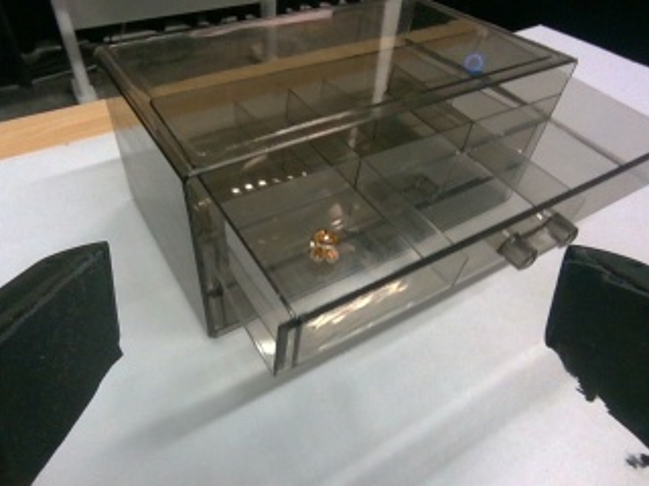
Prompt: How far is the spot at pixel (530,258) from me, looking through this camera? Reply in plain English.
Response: Estimated at 17.0 centimeters.

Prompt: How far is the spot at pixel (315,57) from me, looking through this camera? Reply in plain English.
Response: Estimated at 26.9 centimeters.

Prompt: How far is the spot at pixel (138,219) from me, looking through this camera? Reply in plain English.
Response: Estimated at 28.1 centimeters.

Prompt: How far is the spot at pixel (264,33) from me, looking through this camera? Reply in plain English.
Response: Estimated at 25.8 centimeters.

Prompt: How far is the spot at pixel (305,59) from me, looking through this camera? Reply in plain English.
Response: Estimated at 26.3 centimeters.

